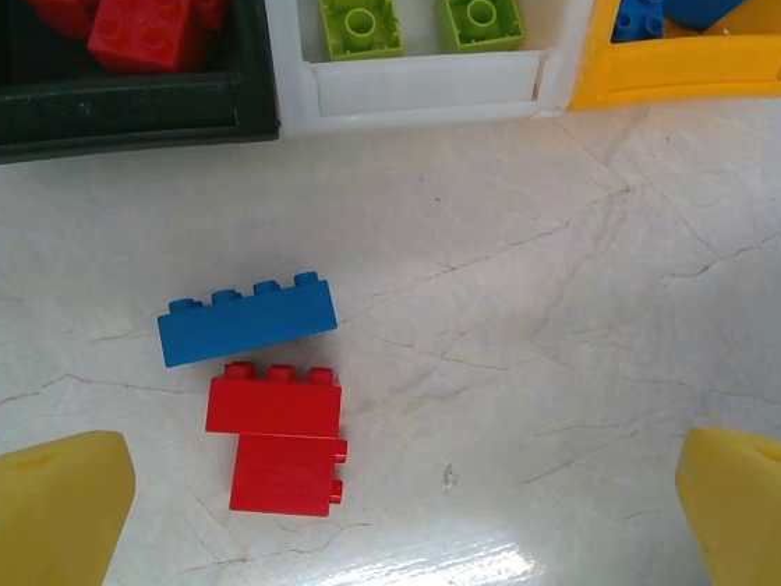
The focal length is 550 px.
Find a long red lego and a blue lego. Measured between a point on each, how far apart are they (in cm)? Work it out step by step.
Long red lego: pixel (278, 405), depth: about 20.0 cm
Blue lego: pixel (198, 331), depth: about 20.0 cm
Gap in the image plane: about 4.0 cm
Depth gap = 20.0 - 20.0 = 0.0 cm
Distance = sqrt(gap in the image plane^2 + depth gap^2) = sqrt(4.0^2 + 0.0^2) = 4.0 cm
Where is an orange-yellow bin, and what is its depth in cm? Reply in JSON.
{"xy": [771, 45], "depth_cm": 23.0}
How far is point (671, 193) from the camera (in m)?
0.269
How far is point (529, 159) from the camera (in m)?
0.261
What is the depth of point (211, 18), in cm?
22.3
